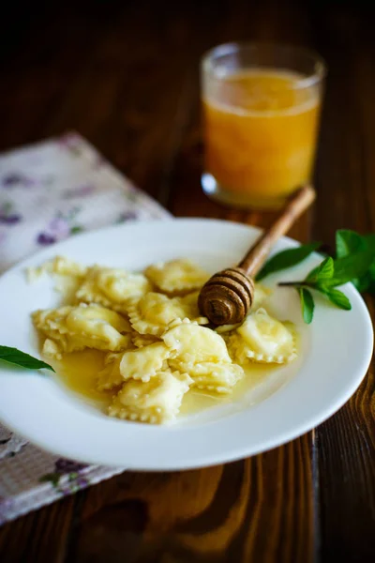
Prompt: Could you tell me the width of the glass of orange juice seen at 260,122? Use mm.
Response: Approx. 73 mm

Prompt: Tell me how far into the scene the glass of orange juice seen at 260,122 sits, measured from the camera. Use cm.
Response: Approx. 62.2 cm

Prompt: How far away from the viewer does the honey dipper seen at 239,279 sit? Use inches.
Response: Approx. 19.7 in

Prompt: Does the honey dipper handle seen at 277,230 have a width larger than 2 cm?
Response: No

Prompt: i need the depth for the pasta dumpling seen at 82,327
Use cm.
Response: Approx. 48.9 cm

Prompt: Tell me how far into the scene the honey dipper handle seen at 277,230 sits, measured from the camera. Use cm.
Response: Approx. 56.4 cm

